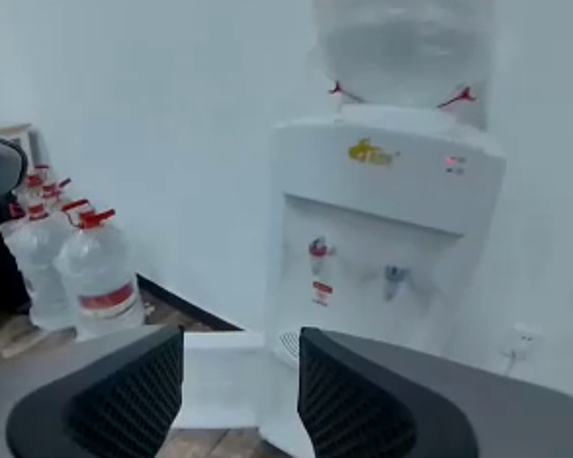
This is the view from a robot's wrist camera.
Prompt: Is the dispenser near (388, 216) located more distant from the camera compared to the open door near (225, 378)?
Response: No

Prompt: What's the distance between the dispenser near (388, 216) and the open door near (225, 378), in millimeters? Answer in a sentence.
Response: Between the dispenser near (388, 216) and the open door near (225, 378), the distance is 550 mm.

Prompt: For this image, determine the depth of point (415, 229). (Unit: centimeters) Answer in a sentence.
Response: Point (415, 229) lies at roughly 37.0 cm from the camera.

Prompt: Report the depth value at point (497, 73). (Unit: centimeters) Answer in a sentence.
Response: The estimated depth of point (497, 73) from the camera is 45.0 cm.

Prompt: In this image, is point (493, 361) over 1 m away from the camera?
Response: No

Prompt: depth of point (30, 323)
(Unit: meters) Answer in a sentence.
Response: Point (30, 323) has a depth from the camera of 0.928 m.

